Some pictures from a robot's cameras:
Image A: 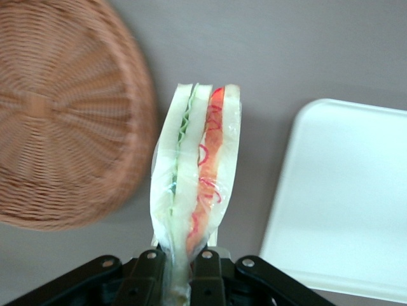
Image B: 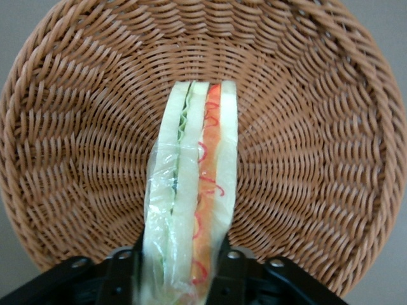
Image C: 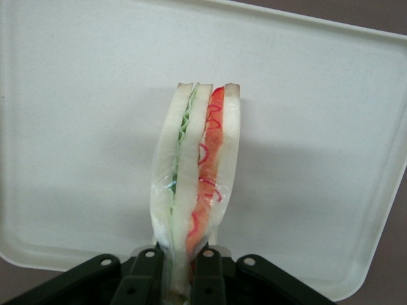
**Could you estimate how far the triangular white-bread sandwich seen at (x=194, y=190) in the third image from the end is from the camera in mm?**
128mm

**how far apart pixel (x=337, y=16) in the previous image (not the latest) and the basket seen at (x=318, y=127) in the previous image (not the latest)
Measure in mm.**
87mm

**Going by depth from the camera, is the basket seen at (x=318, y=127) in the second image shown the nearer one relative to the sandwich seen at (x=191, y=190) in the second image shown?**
no

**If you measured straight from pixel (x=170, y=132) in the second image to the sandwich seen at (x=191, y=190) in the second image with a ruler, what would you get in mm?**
38mm

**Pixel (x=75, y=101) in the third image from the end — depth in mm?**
290mm

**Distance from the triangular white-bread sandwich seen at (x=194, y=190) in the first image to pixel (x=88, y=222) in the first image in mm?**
221mm

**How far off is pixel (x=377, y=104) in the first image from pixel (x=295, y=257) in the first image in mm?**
227mm

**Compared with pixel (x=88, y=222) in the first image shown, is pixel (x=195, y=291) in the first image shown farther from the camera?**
no

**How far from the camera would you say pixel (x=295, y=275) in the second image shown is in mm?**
100mm

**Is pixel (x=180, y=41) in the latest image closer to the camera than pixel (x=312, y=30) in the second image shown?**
no

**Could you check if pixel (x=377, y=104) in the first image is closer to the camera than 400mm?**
yes

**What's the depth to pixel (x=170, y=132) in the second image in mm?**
150mm

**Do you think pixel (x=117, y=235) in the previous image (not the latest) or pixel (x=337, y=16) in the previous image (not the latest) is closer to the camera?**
pixel (x=337, y=16) in the previous image (not the latest)

